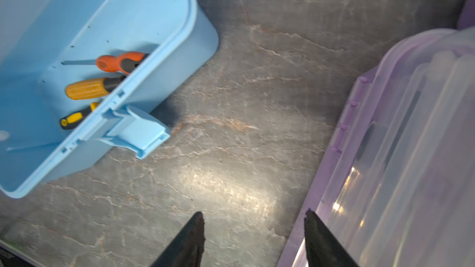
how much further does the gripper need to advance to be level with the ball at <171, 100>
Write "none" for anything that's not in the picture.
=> none
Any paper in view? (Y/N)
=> N
Needed: the hand-frame displacement taking the fingertips to the light-blue toolbox at <81, 52>. Write "none" for anything that's not in the picture.
=> The fingertips will meet the light-blue toolbox at <81, 52> after a gripper-frame move of 22.6 cm to the left, 6.3 cm up and 18.2 cm forward.
